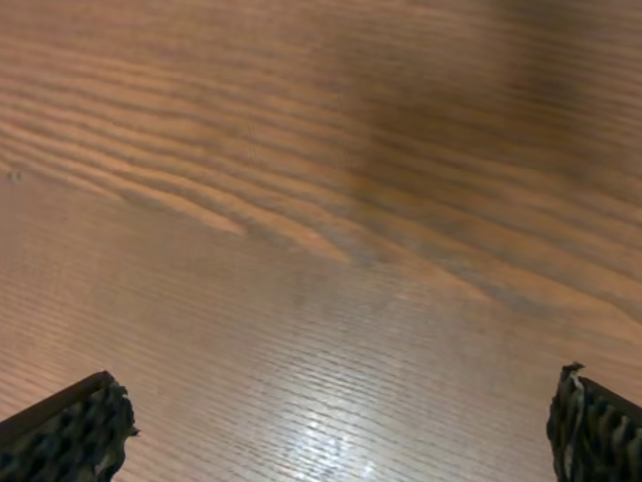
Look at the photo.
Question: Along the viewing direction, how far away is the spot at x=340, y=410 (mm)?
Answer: It's about 232 millimetres away.

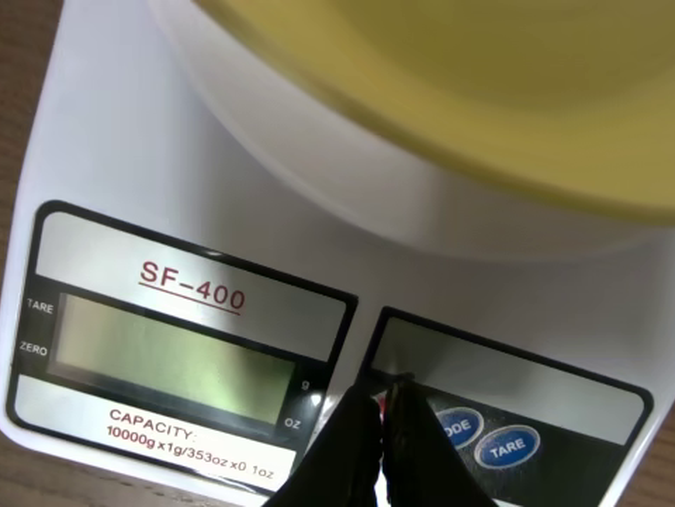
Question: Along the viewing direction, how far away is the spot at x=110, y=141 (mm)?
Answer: It's about 95 millimetres away.

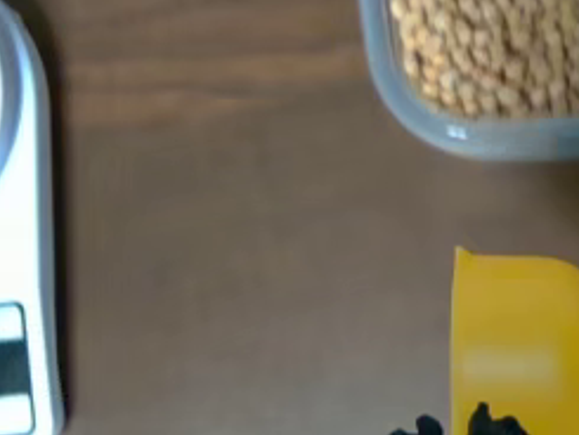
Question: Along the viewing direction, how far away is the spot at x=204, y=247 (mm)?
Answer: It's about 344 millimetres away.

